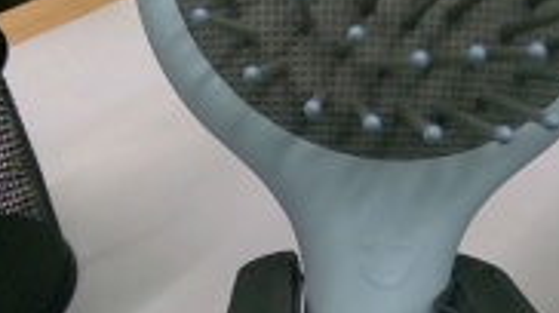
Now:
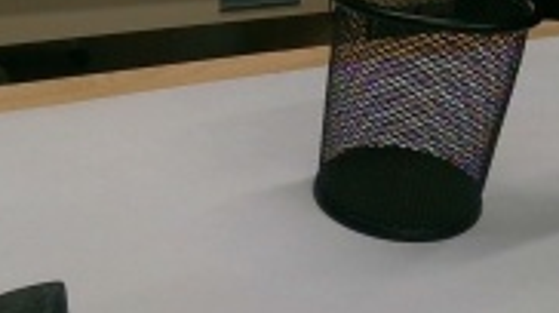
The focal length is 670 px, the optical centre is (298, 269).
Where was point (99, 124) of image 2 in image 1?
out of view
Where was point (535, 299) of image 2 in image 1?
out of view
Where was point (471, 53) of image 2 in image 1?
out of view
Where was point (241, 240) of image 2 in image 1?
out of view
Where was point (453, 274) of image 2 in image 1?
out of view
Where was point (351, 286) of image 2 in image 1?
out of view
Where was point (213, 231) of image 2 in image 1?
out of view
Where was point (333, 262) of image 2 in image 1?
out of view
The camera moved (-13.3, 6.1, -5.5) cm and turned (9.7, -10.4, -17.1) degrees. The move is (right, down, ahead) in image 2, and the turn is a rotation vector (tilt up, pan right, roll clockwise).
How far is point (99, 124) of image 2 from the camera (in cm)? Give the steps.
In image 1: out of view, so can't triangulate
Depth ≈ 38.2 cm
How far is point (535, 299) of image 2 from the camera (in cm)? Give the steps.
In image 1: out of view, so can't triangulate
Depth ≈ 27.3 cm
